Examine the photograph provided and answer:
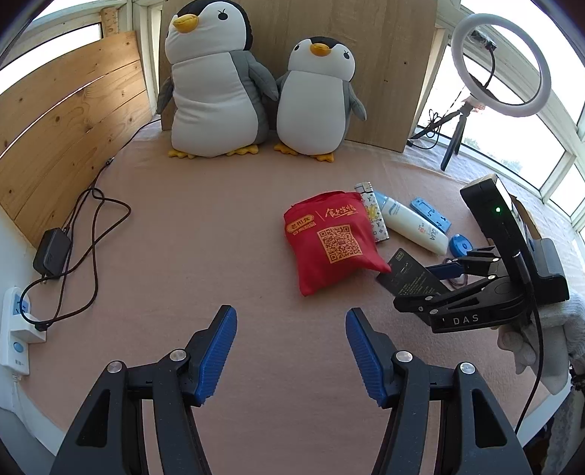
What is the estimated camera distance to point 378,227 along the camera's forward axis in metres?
0.28

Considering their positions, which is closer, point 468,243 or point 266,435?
point 266,435

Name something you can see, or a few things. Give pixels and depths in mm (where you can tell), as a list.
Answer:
- ring light (499, 65)
- white power strip (15, 327)
- red pouch (334, 237): 223 mm

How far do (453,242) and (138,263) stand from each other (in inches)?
17.16

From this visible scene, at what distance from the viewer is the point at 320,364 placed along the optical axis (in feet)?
0.62

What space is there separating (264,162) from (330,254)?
0.711 ft

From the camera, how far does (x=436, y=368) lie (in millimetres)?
66

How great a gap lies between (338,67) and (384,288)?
312 mm

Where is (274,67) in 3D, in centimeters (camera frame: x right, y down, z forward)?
(-3.3, -32.5, 34.9)

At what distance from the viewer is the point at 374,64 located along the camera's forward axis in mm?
334

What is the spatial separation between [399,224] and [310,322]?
17.5 centimetres

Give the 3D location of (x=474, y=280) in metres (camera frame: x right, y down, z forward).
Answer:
(0.277, 0.061, 0.265)

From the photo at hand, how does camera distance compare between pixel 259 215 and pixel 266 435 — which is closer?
pixel 266 435

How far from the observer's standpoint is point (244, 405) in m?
0.16

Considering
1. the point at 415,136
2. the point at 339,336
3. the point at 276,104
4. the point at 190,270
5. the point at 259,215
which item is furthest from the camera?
the point at 415,136

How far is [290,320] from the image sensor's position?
0.21 meters

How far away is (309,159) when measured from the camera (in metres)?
0.38

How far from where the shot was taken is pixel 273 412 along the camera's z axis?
158 mm
